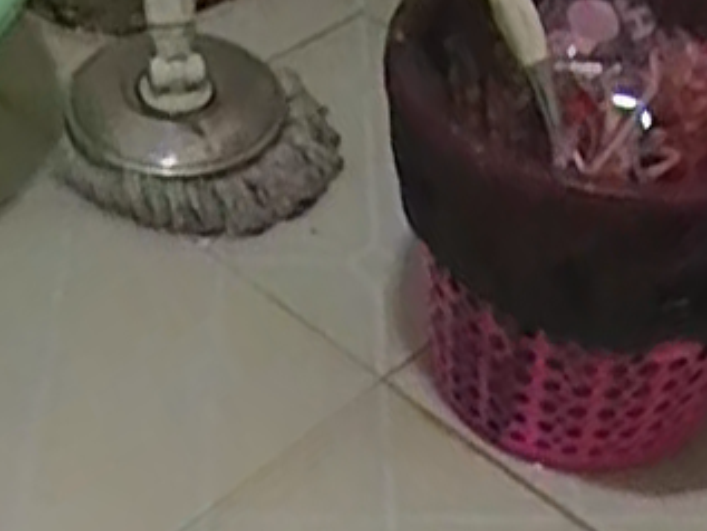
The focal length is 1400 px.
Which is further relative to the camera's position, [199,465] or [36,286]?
[36,286]

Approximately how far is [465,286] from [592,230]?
0.12m

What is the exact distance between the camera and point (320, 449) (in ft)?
2.70

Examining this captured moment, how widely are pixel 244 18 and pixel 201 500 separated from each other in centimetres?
50.7

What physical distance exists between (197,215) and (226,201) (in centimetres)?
2.3

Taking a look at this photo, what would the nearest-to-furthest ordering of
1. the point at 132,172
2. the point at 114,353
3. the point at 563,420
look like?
the point at 563,420
the point at 114,353
the point at 132,172

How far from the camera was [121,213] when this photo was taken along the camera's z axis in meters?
0.95

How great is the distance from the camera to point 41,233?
92.5cm

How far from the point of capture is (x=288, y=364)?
87.1 cm

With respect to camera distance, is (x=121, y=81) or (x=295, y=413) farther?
(x=121, y=81)

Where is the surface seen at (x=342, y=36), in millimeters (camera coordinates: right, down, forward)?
(-10, -198, 1209)

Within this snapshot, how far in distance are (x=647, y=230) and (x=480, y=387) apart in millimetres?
184

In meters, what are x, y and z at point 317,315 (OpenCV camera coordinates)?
(-0.023, 0.032, 0.900)

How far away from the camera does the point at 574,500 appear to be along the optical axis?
32.30 inches

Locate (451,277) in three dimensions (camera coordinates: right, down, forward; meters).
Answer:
(0.054, 0.007, 0.770)

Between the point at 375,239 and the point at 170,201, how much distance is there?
0.14m

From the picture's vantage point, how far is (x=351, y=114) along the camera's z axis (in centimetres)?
120.6

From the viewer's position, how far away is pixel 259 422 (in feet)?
2.73

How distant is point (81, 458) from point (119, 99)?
1.036 feet

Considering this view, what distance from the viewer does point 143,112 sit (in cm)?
101.2

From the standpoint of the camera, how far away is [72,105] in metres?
1.03

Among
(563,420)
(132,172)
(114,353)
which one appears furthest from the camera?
(132,172)
